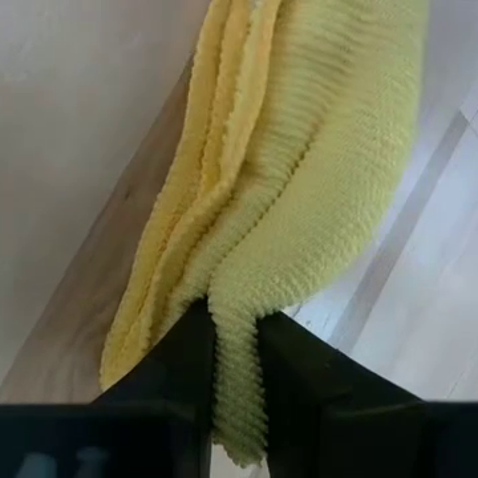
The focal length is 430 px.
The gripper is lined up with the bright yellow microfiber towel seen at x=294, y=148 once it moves 18 mm to the right and 40 mm up.
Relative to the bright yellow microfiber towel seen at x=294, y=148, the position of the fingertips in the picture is lower.
